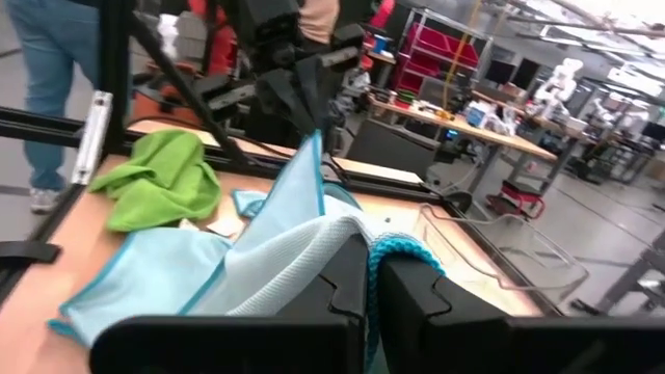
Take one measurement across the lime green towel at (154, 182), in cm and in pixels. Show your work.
Real size ≈ 15.7 cm
Edge pixels: (110, 198), (208, 165)
Apparent size = √((208 − 110)² + (198 − 165)²) = 103 px
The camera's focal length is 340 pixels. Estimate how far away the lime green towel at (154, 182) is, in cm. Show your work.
Depth = focal length × real size ÷ apparent size = 340 × 15.7 ÷ 103 = 51.8 cm
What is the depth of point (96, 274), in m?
0.361
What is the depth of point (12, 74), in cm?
246.0
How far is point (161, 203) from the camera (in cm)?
43.9
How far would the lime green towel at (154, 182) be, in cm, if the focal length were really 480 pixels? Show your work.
Depth = focal length × real size ÷ apparent size = 480 × 15.7 ÷ 103 = 73.2 cm
